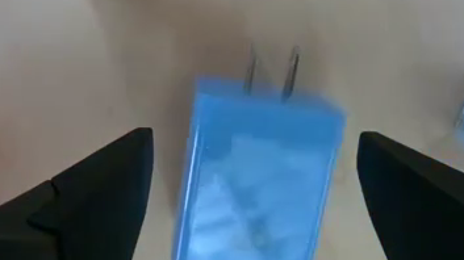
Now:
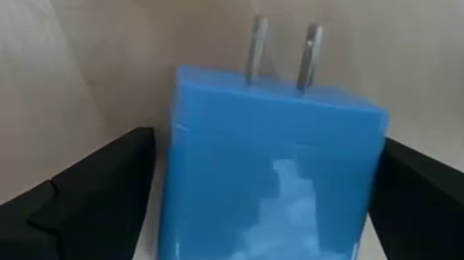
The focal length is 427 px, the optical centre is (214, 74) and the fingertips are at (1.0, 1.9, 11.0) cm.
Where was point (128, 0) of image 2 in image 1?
[156, 26]
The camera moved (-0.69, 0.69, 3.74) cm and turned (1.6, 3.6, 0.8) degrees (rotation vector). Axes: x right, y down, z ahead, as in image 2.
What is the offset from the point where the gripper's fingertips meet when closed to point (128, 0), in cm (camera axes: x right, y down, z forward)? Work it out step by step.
In image 1: (156, 26)
Lens distortion: small
With the camera's turn undone = (156, 26) rotated by (-1.6, -3.6, -0.8) degrees = (128, 39)
Parallax in y = 39 − 0 = 39 px
Pixels from centre = 39 − 74 = -35 px
Depth = (focal length × move down − pixels from centre × move ahead) / parallax = (427 × 0.69 − (-35) × 3.74) / 39 = (294.63 − (-130.9)) / 39 = 425.53 / 39 = 10.9 cm
Right of the camera = (x − centre x) × depth / focal length = (128 − 214) × 10.9 / 427 = -2.2 cm
Down from the camera = (y − centre y) × depth / focal length = (0 − 74) × 10.9 / 427 = -1.9 cm
Offset = (right, down, depth) − fingertips = (-2.2, -1.9, 10.9) − (1.0, 1.9, 11.0) = (-3.2, -3.8, -0.1) cm
Between the fingers? no
